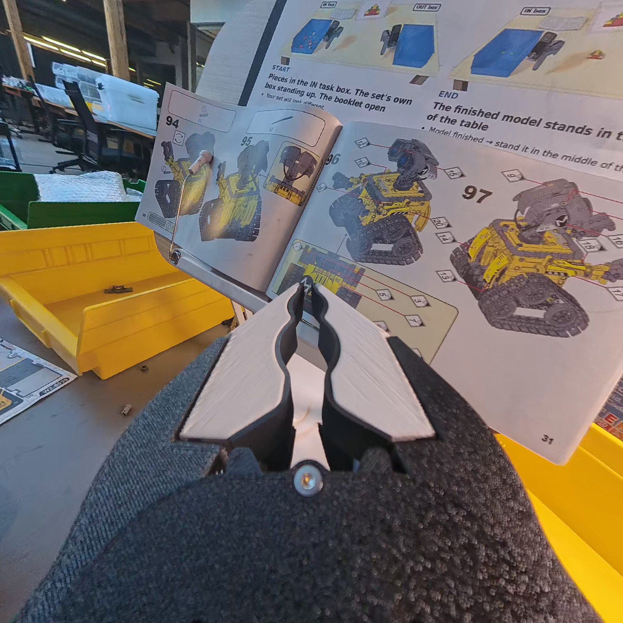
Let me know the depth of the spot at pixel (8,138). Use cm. 170.7 cm.
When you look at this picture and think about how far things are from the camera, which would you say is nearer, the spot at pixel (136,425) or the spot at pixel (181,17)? The spot at pixel (136,425).
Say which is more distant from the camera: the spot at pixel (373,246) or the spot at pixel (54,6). The spot at pixel (54,6).
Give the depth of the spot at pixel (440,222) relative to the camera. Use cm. 14.0 cm.
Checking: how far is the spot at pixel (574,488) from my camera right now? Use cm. 25.0 cm.
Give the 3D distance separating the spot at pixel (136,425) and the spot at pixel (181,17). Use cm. 768.2 cm.
